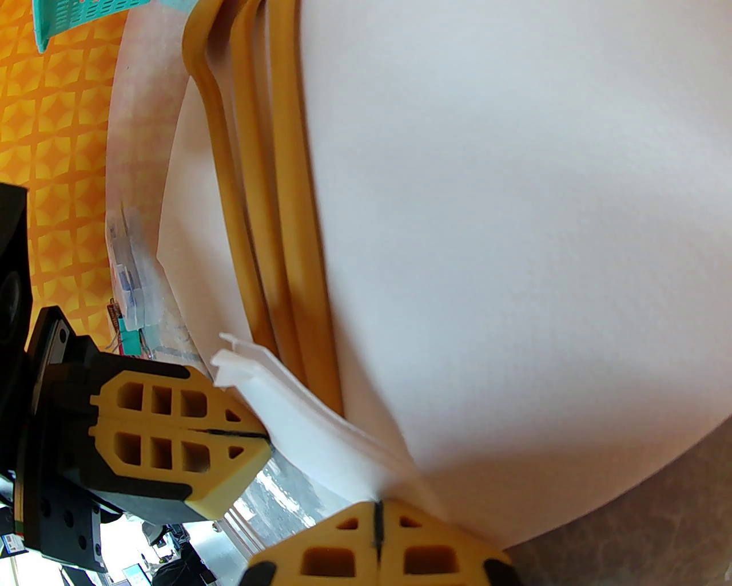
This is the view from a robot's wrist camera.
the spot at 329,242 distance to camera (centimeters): 8.6
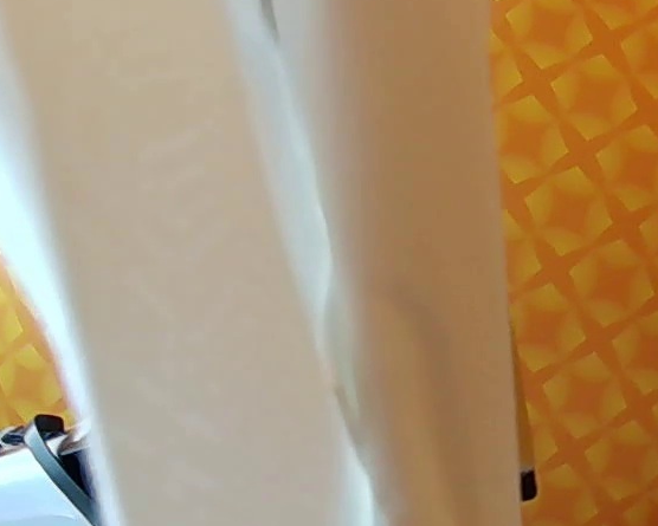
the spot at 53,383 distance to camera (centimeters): 72.6
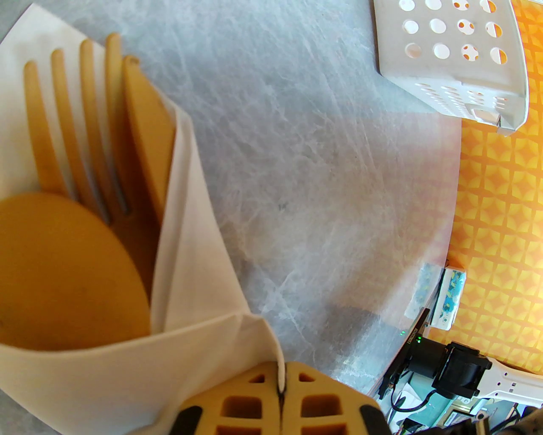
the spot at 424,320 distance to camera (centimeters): 42.9
